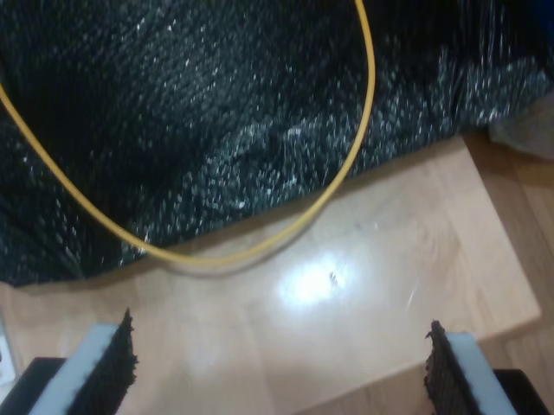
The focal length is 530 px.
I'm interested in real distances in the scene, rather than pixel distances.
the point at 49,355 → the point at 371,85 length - 38.3 cm
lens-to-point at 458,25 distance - 49.5 cm
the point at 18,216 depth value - 44.8 cm
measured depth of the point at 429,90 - 48.2 cm
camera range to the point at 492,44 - 49.4 cm
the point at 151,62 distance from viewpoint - 47.5 cm
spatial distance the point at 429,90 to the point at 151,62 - 25.3 cm
